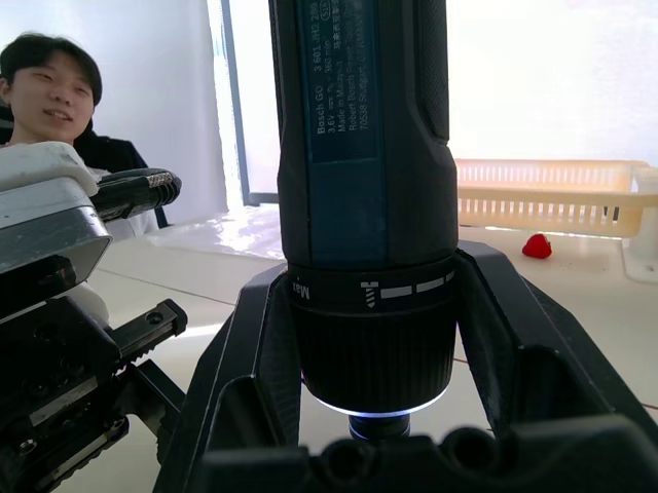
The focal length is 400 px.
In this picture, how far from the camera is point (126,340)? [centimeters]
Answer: Looks like 13.9 centimeters.
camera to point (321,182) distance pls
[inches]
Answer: About 3.0 inches from the camera.
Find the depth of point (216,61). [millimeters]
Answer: That's 930 millimeters.
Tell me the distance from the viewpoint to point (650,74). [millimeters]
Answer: I'd estimate 608 millimeters.
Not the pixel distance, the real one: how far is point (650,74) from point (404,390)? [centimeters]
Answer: Roughly 76.9 centimeters in a straight line.
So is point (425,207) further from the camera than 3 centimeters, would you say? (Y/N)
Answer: Y
